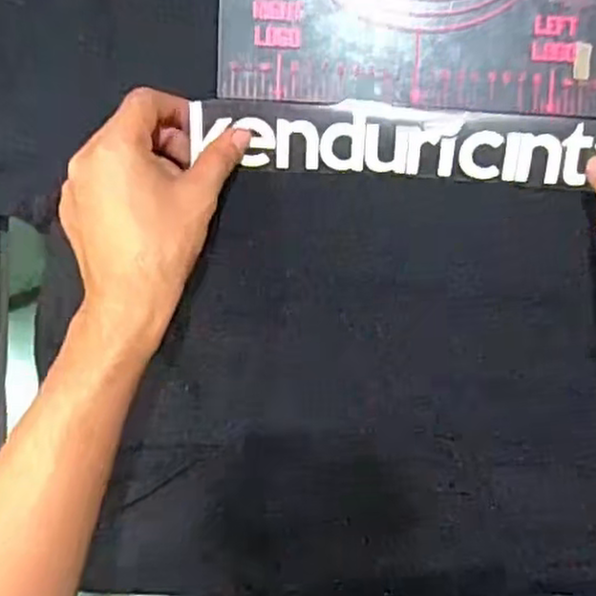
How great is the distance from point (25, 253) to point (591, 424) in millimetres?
412

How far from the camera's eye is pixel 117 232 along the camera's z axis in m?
0.39

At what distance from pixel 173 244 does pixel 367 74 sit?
172 mm

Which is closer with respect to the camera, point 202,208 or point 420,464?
point 202,208

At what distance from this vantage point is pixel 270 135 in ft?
1.51

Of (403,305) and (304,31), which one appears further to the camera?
(403,305)

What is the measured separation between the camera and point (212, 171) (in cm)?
43.0

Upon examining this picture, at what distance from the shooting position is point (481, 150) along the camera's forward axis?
453 millimetres

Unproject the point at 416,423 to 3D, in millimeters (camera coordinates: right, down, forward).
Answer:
(86, 91, 508)

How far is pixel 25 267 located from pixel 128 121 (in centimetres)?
16.3

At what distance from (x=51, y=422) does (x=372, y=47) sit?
0.30 m

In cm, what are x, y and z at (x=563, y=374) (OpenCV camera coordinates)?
(18.4, 5.4, 48.2)

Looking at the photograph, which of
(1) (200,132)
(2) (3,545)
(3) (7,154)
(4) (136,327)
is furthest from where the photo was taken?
(3) (7,154)

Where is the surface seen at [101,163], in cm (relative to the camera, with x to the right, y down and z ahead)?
(-10.8, -7.4, 39.3)

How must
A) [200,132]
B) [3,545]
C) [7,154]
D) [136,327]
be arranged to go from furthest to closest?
[7,154] > [200,132] > [136,327] > [3,545]

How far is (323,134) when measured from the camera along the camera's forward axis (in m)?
0.46

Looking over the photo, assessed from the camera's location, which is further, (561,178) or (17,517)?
(561,178)

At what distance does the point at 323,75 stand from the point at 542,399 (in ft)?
0.88

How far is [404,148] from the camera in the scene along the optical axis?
456 mm

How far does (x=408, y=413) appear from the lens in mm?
509

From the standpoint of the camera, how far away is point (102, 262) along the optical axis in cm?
39.5

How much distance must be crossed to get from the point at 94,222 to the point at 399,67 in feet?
0.71

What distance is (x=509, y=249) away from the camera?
478 millimetres
